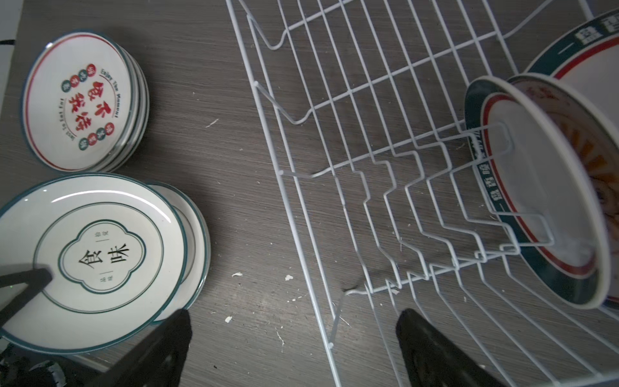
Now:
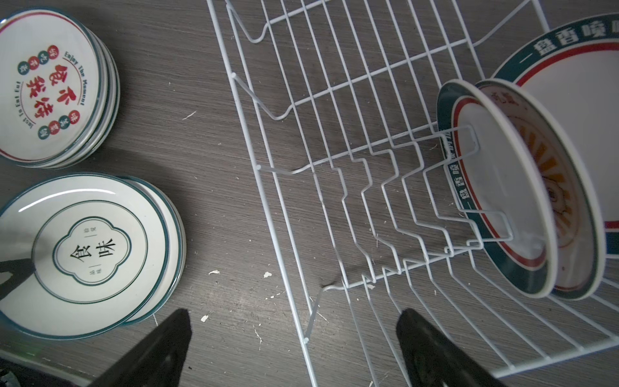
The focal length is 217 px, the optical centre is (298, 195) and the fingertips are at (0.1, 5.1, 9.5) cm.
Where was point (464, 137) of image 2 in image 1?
[495, 135]
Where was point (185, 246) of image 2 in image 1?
[210, 248]
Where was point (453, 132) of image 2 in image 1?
[482, 130]
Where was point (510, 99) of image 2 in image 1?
[549, 94]
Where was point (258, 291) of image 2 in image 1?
[279, 293]
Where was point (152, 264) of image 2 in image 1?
[168, 270]
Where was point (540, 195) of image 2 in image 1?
[587, 195]
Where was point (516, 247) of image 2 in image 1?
[558, 253]
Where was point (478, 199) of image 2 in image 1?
[512, 200]
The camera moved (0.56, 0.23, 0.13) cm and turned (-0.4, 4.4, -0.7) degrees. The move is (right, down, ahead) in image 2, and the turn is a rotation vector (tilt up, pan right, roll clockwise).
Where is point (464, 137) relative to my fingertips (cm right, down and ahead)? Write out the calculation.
Match in image 1: (495, 135)
Lens distortion: small
Corrected for the turn = (495, 135) rotated by (0.4, -4.4, 0.7) degrees = (468, 139)
Disparity in x = 468 - 464 = 4 px, too small to triangulate
Depth: about 21.5 cm
Right of the camera: about 16.6 cm
Down from the camera: about -5.4 cm
From the fingertips = (right, down, depth) - fingertips = (16.6, -5.4, 21.5) - (0.1, 5.1, 9.5) = (16.5, -10.5, 12.0) cm
Is that point where the fingertips would close? no
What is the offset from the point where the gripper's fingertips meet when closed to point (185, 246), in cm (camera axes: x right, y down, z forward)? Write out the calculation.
Match in image 1: (210, 248)
Lens distortion: small
Corrected for the turn = (210, 248) rotated by (0.4, -4.4, 0.7) degrees = (189, 247)
Disparity in x = 189 - 185 = 4 px, too small to triangulate
Depth: about 29.2 cm
Right of the camera: about -15.2 cm
Down from the camera: about 6.4 cm
From the fingertips = (right, down, depth) - fingertips = (-15.2, 6.4, 29.2) - (0.1, 5.1, 9.5) = (-15.3, 1.3, 19.7) cm
Is that point where the fingertips would close? no
